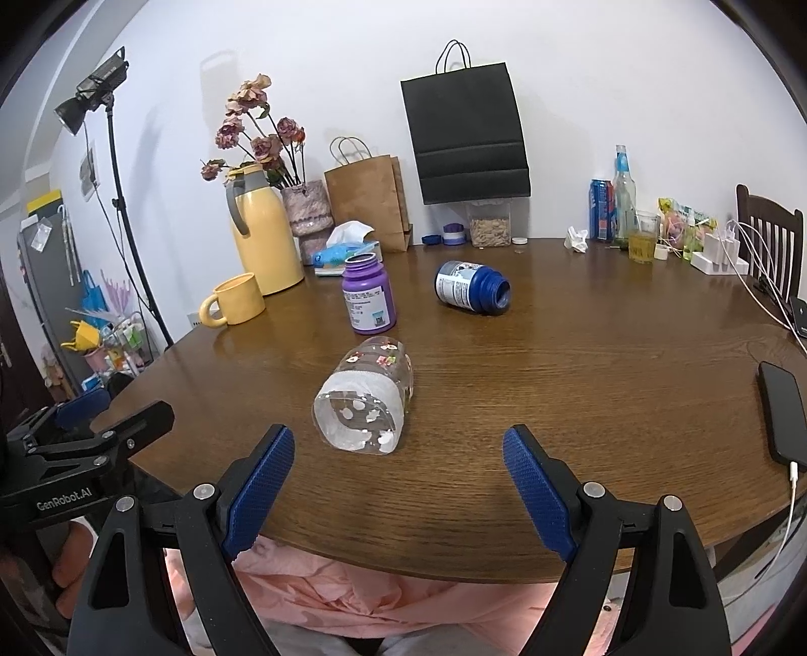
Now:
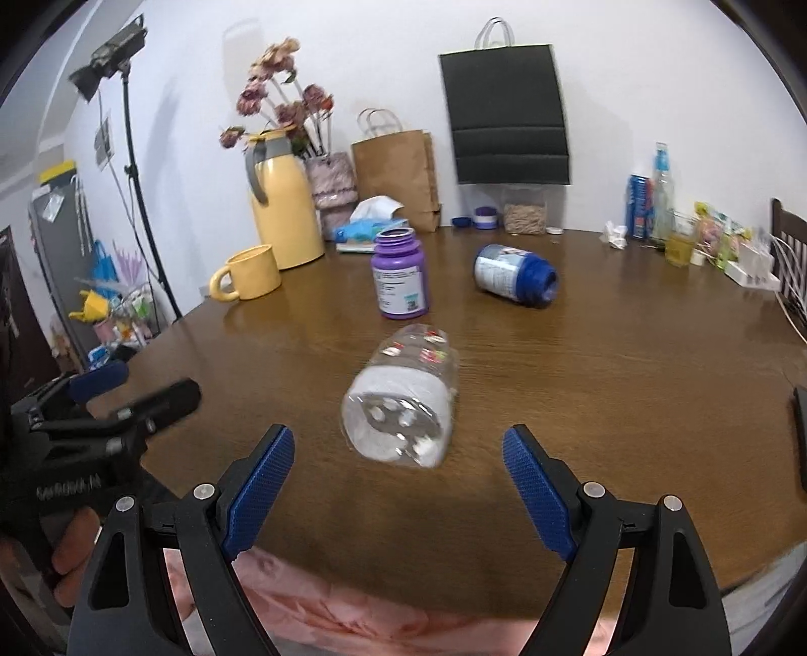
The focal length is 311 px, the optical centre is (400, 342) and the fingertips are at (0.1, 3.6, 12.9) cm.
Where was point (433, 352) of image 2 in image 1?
[387, 358]
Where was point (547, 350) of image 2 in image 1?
[502, 352]
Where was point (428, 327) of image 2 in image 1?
[388, 339]
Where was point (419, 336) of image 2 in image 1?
[377, 346]
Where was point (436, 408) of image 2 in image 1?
[387, 403]
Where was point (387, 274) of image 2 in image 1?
[355, 295]
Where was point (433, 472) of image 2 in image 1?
[393, 458]
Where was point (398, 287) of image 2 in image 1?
[365, 306]
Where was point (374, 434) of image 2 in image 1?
[344, 430]
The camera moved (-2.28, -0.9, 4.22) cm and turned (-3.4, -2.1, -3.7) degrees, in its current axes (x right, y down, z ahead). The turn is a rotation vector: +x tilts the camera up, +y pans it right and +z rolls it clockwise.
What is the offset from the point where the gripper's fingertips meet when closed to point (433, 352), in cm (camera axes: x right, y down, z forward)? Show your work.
In image 1: (387, 358)
Lens distortion: small
Corrected for the turn = (387, 358) rotated by (3.4, 2.1, 3.7) degrees = (398, 339)
Shift in x = 398 - 433 = -35 px
Pixels from centre = 398 - 400 = -2 px
Depth = (focal length × move right - pixels from centre × move ahead) / shift = (311 × (-2.28) - (-2) × 4.22) / (-35) = (-709.08 - (-8.44)) / (-35) = -700.64 / (-35) = 20.0 cm
Right of the camera = (x - centre x) × depth / focal length = (433 - 400) × 20.0 / 311 = 2.1 cm
Down from the camera = (y - centre y) × depth / focal length = (352 - 342) × 20.0 / 311 = 0.6 cm
Offset = (right, down, depth) - fingertips = (2.1, 0.6, 20.0) - (0.1, 3.6, 12.9) = (2.0, -3.0, 7.1) cm
Between the fingers? no
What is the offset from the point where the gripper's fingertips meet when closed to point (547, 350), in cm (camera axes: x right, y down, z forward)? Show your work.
In image 1: (502, 352)
Lens distortion: too large to triangulate
Estimated depth ≈ 28.0 cm
Right of the camera ≈ 14.4 cm
Down from the camera ≈ 0.8 cm
Offset = (right, down, depth) - fingertips = (14.4, 0.8, 28.0) - (0.1, 3.6, 12.9) = (14.3, -2.8, 15.1) cm
Between the fingers? no
